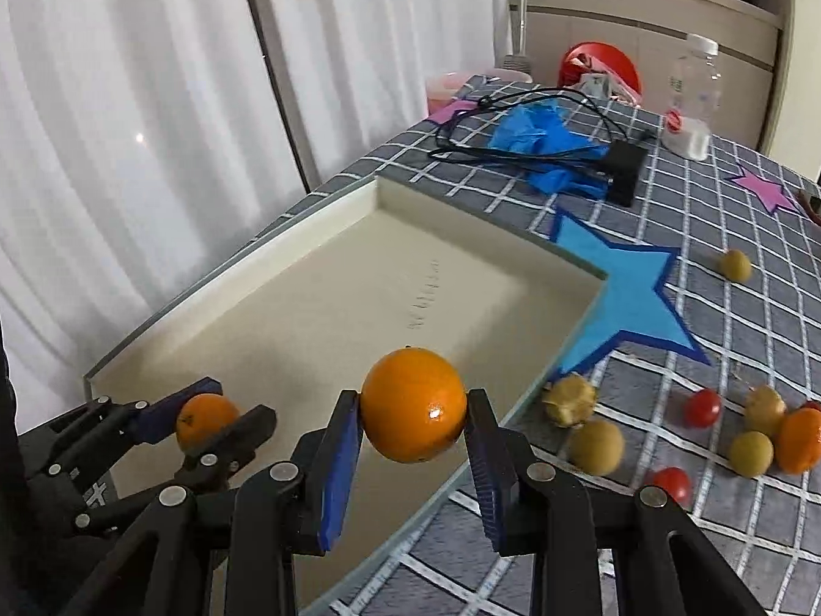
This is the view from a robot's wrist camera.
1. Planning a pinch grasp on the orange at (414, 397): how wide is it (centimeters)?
~3.2 centimetres
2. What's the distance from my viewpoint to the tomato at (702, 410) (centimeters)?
~15.1 centimetres
